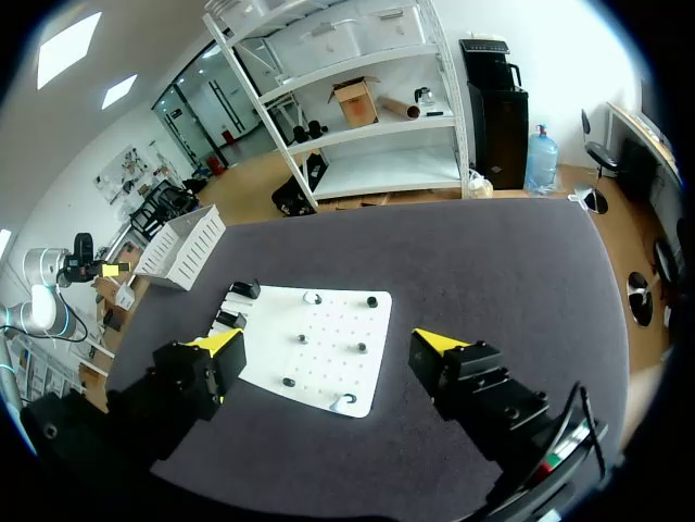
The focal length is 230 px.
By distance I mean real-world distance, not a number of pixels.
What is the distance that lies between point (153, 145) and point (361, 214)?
492.3cm

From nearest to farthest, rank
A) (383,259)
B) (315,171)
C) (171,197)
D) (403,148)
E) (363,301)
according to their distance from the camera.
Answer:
(363,301)
(383,259)
(403,148)
(315,171)
(171,197)

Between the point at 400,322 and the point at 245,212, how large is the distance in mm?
2407

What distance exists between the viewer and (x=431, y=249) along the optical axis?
312 mm

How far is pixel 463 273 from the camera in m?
0.27

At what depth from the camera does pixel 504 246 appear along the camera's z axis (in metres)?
0.26

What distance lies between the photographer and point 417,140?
5.189 ft

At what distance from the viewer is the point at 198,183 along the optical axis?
386.8 centimetres

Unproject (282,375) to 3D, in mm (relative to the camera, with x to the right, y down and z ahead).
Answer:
(-66, 157, 261)

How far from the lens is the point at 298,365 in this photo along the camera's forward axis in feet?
0.86

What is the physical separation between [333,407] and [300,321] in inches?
5.12

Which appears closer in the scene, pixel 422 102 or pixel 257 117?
pixel 422 102

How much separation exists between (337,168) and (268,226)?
4.945 feet

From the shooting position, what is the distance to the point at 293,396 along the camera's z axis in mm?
238

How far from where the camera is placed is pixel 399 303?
0.28 meters

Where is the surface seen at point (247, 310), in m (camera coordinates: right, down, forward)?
(-0.145, 0.095, 0.356)

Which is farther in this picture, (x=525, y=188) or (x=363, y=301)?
(x=525, y=188)

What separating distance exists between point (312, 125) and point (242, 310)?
1.32m

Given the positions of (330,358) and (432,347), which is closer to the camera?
(432,347)

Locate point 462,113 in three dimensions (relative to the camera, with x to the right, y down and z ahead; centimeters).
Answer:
(66.5, -72.7, 89.3)

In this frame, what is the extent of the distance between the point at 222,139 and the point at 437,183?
3.98m

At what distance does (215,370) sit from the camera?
0.07m

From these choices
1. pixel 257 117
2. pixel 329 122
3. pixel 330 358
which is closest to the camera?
pixel 330 358
